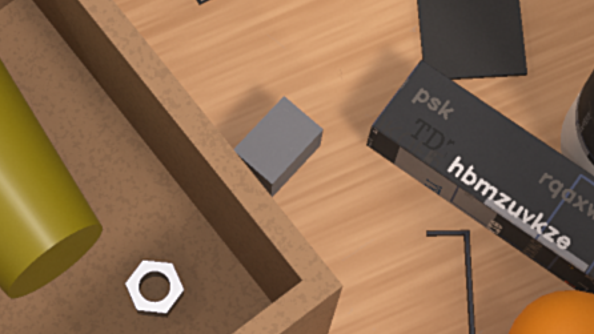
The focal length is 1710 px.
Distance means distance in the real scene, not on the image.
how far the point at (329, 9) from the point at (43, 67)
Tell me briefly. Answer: Estimated: 0.158 m.
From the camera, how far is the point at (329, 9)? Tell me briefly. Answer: Around 0.927 m.
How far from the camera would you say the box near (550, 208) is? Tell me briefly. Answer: The depth is 0.864 m.
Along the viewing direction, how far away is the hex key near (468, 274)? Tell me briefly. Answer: Roughly 0.886 m from the viewpoint.
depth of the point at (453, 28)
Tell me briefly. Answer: Roughly 0.923 m from the viewpoint.
